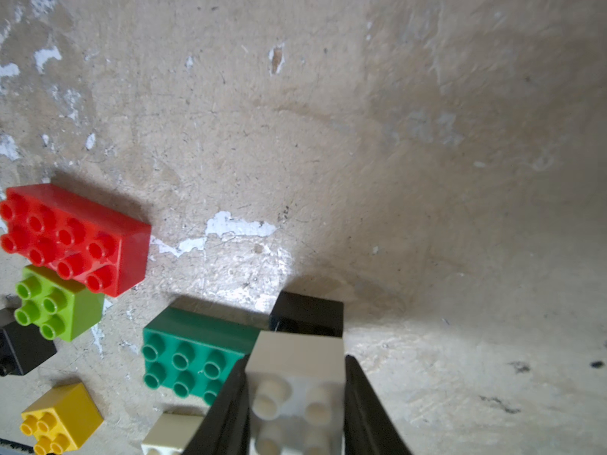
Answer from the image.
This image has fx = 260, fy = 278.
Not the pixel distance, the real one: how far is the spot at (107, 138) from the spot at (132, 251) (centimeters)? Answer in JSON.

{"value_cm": 5.3}

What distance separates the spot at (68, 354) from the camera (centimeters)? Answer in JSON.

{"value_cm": 16.4}

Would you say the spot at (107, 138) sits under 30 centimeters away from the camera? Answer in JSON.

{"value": true}

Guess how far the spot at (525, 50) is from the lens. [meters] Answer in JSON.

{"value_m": 0.090}

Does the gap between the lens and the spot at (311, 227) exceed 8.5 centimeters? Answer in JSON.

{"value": true}

